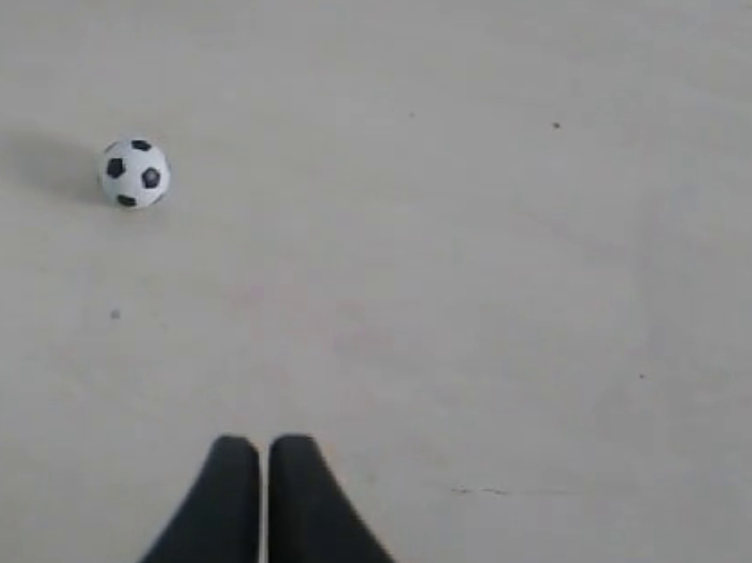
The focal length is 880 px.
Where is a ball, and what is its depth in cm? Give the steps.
Location: (132, 164)
Opposite edges: (99, 173), (170, 173)
Apparent size = 170 - 99 = 71 px
Actual size ≈ 3.4 cm
Depth = focal length * actual size / apparent size = 880 * 3.4 / 71 = 42.1 cm
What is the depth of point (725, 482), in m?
0.399
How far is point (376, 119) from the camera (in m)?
0.499
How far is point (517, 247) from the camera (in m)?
0.458
